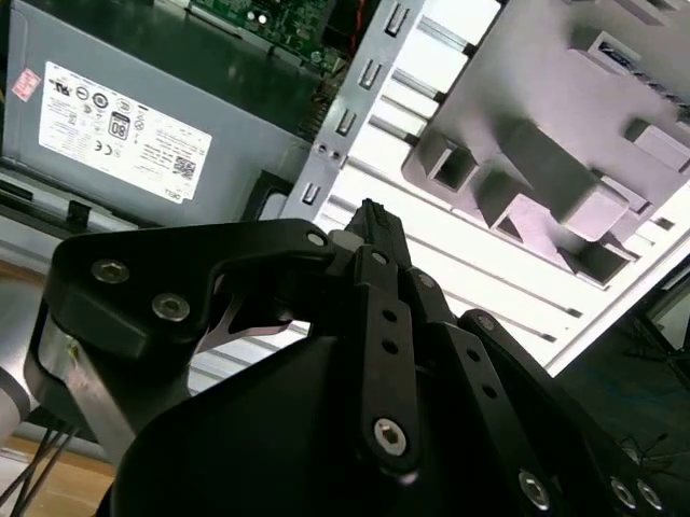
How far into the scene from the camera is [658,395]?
65.37 inches

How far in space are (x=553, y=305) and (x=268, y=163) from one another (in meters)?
0.360

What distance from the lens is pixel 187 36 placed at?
301 mm

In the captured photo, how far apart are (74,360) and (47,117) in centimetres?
17.7

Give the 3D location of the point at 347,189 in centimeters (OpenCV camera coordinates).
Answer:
(0.4, -5.9, 38.2)

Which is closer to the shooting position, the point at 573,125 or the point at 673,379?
the point at 573,125

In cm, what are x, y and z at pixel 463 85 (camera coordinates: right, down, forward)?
(9.2, -13.0, 32.7)

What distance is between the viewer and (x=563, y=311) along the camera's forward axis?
0.446m

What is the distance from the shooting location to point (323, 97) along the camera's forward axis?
0.265 metres

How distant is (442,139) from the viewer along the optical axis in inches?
13.24

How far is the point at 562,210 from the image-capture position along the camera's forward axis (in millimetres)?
236

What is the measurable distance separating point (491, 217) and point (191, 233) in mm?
302

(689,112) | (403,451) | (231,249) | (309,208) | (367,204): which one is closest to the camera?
(403,451)

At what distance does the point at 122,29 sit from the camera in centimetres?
29.6

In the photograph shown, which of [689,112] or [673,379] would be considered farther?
[673,379]

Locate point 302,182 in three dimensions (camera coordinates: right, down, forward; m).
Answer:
(-0.019, -0.034, 0.200)

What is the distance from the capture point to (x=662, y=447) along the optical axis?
183.6 centimetres

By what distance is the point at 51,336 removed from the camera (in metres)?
0.079

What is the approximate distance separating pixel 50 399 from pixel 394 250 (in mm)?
98

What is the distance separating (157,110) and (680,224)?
0.442 m

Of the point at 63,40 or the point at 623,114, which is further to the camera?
the point at 623,114

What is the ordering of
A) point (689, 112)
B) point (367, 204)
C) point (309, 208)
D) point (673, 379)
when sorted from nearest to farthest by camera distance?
1. point (367, 204)
2. point (309, 208)
3. point (689, 112)
4. point (673, 379)

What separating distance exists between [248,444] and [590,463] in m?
0.068
